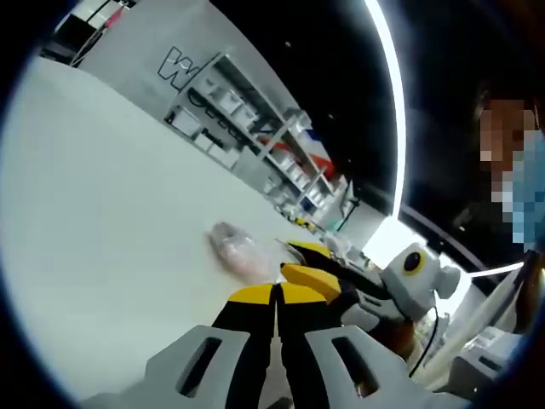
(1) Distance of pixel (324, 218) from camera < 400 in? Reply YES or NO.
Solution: YES
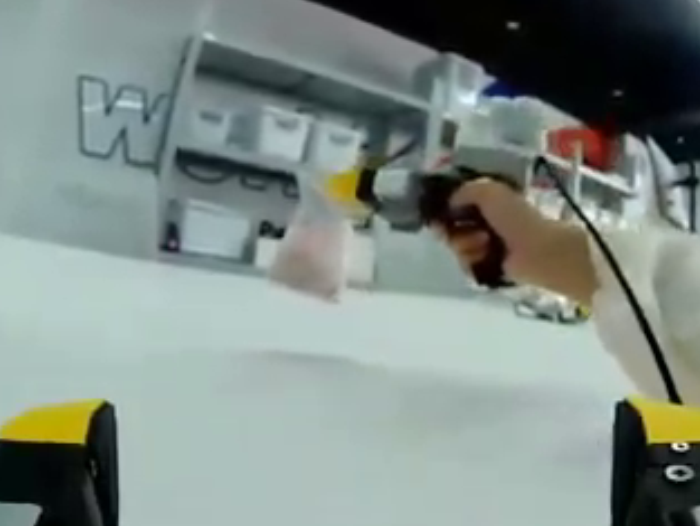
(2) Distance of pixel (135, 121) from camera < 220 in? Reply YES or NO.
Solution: YES
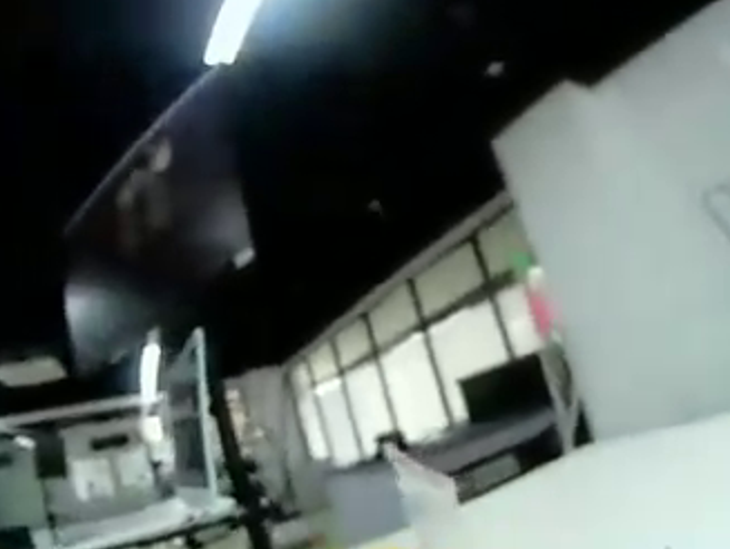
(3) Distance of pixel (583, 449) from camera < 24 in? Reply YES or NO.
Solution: NO
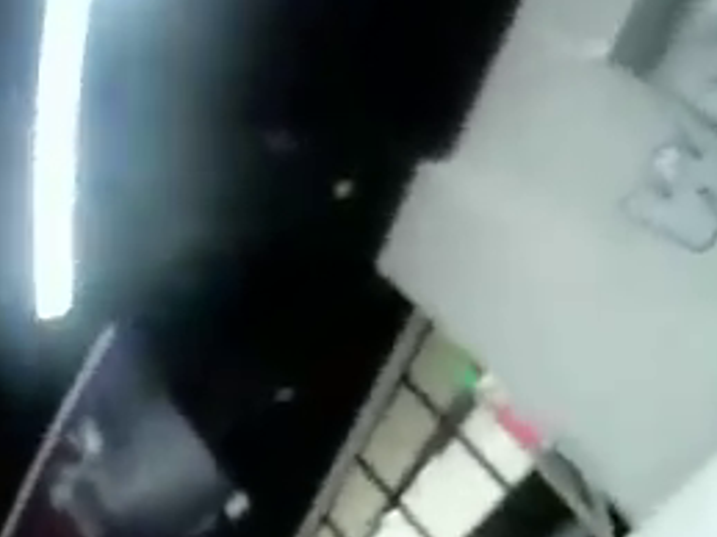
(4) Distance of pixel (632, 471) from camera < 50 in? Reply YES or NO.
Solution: NO
